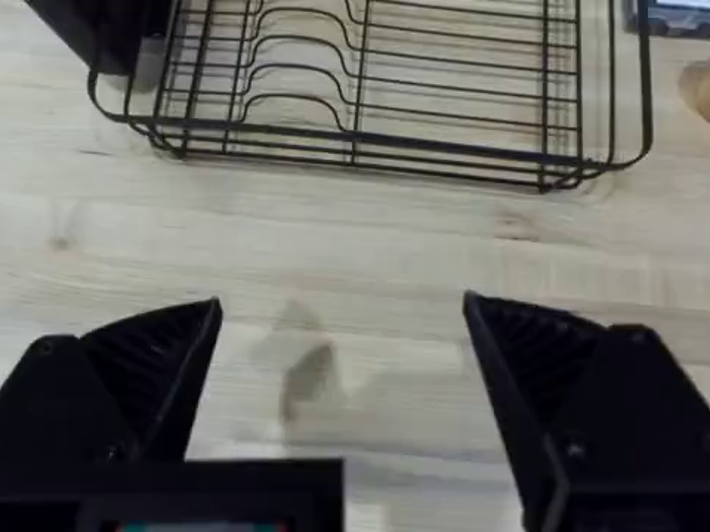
What's the range from the camera to point column 280, row 441 in cm? roughly 41.2 cm
What's the range from the camera to the rack @ column 372, row 74 in cm? roughly 49.0 cm
What's the range from the camera to point column 679, row 309 in cm? roughly 45.0 cm
What's the range from the camera to point column 466, row 90 in cm? roughly 48.9 cm
